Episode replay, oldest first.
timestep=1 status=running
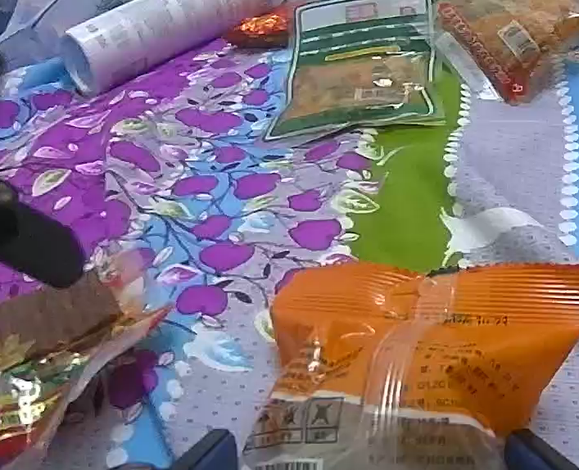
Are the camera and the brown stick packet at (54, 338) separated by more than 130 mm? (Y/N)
Y
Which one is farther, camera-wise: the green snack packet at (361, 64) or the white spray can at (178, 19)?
the white spray can
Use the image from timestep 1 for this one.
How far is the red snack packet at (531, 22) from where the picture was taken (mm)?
331 mm
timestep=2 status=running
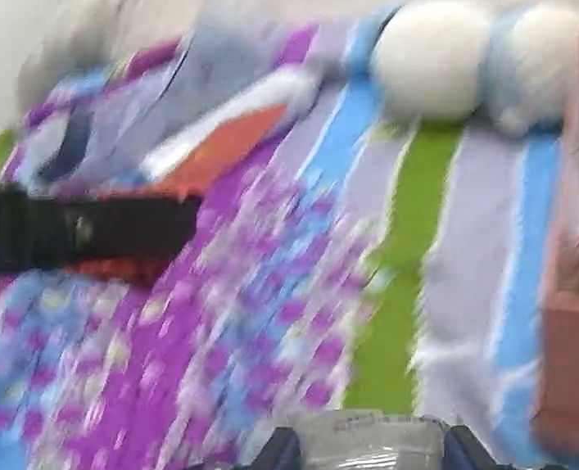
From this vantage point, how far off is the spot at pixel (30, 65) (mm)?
1021 mm
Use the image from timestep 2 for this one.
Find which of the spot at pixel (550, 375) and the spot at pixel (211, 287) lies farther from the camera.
the spot at pixel (211, 287)
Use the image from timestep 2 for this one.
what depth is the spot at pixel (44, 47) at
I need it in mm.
992 mm
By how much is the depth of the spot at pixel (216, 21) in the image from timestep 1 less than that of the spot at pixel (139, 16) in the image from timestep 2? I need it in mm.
401 mm
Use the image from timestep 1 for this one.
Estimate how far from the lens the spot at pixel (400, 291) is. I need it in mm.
157 mm
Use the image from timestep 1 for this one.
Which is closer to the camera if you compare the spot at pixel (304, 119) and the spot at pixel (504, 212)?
the spot at pixel (504, 212)
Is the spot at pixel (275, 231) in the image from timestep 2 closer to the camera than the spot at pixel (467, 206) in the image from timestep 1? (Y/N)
N
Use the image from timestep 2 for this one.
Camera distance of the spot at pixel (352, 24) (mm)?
688 mm
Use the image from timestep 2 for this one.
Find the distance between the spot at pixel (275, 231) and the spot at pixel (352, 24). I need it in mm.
309 mm
